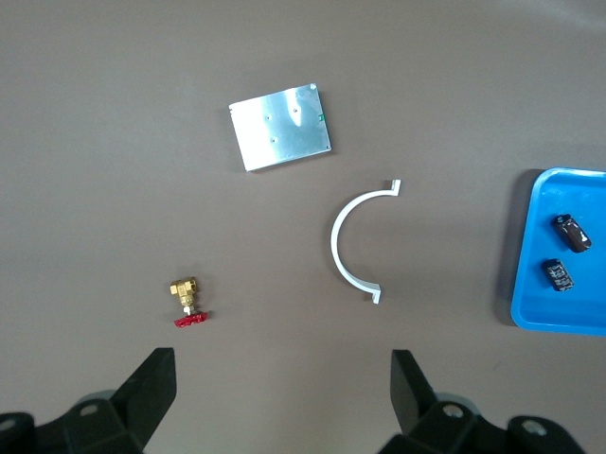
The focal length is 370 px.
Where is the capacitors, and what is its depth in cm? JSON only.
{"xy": [570, 232], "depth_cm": 57.2}
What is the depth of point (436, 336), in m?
0.624
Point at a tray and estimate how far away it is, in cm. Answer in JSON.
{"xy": [530, 294], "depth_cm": 61.4}
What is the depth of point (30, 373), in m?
0.623
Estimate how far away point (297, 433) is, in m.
0.648
